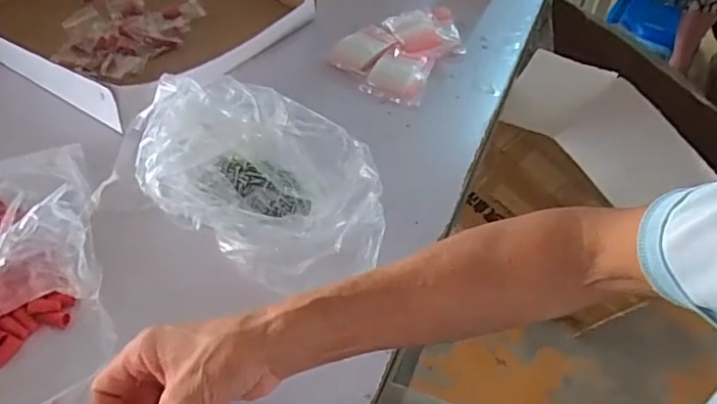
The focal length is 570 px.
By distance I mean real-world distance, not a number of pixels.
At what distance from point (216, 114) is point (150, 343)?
0.785 ft

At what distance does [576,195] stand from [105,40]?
86.4 centimetres

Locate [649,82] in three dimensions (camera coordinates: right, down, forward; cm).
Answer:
(64.2, -26.4, 122.4)

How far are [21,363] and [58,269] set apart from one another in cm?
7.2

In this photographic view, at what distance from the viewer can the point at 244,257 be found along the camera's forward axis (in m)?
0.506

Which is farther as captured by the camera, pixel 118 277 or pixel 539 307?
pixel 118 277

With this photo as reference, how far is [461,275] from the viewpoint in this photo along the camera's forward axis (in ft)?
1.277

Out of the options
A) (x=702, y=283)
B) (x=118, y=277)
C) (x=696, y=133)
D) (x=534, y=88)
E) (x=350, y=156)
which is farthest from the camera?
(x=696, y=133)

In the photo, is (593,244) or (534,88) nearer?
(593,244)

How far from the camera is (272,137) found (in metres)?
0.570

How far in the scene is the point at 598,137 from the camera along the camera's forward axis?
98.4cm

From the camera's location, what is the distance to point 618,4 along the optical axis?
7.468ft

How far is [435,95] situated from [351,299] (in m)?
0.403

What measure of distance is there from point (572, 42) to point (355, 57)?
0.641 metres

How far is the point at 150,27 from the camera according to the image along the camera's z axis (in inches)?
30.25

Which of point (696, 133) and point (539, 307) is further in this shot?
point (696, 133)

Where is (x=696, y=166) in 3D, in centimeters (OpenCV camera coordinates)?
(61.1, -6.5, 100.4)

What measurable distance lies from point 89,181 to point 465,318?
1.315 feet

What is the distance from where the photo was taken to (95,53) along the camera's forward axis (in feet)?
2.378

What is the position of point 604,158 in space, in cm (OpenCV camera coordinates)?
(45.2, -8.1, 102.6)

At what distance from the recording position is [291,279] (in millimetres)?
496

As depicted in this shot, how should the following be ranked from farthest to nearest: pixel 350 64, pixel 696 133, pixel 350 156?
pixel 696 133 > pixel 350 64 > pixel 350 156

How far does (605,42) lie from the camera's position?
122.6 cm
